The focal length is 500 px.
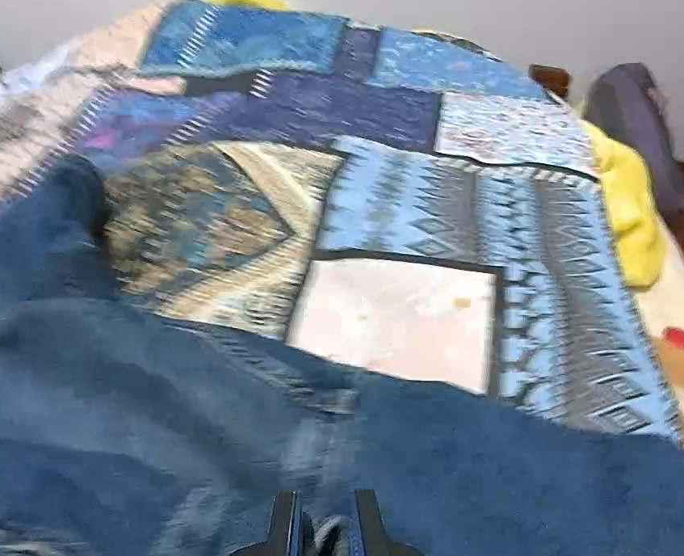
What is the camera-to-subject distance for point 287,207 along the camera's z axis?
0.286 metres

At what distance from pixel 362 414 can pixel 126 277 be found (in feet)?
0.543

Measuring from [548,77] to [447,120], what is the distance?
47.4cm

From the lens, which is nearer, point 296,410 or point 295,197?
point 296,410

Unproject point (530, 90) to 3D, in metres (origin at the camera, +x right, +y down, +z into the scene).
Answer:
(0.197, -0.206, 0.476)

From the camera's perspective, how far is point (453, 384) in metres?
0.194

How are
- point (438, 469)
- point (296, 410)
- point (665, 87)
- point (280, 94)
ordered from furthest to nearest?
1. point (665, 87)
2. point (280, 94)
3. point (296, 410)
4. point (438, 469)

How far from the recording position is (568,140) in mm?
367

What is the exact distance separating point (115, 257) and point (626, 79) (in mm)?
1425

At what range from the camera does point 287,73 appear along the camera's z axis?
1.788 ft

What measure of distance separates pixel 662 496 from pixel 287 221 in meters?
0.229

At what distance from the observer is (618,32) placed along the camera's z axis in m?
1.196

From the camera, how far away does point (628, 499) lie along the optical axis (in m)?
0.133

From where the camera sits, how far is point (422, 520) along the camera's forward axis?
5.46 inches

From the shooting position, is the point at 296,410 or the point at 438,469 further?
the point at 296,410

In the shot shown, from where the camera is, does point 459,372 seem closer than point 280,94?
Yes

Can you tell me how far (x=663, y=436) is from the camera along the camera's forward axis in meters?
0.151

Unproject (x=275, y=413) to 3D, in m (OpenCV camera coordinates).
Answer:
(-0.024, 0.049, 0.176)

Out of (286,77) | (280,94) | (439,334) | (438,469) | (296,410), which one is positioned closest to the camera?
(438,469)

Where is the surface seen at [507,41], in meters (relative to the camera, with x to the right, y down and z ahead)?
(0.480, -0.713, 1.288)

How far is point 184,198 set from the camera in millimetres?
297

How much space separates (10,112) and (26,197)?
1.308 feet

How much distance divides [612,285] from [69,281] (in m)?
0.291
